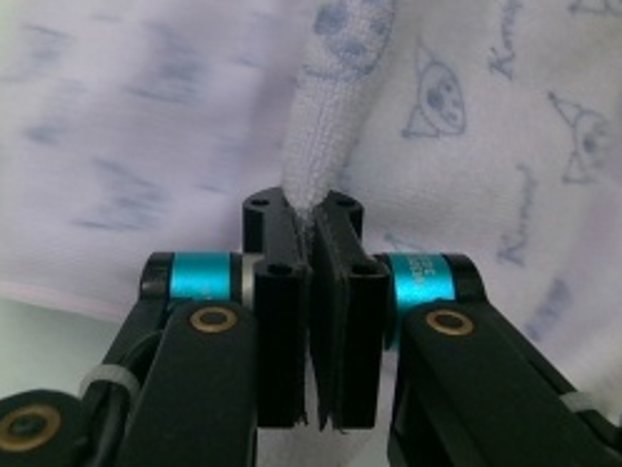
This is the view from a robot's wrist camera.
3D dist point (281, 383) to point (218, 388):
2.6 cm
3D dist point (186, 355) to point (620, 265):
17.6 cm
3D dist point (56, 383) to point (281, 300):
16.5 cm
camera distance point (620, 265) minus point (281, 383):
11.1 cm
point (435, 338) camera depth:
7.3 cm
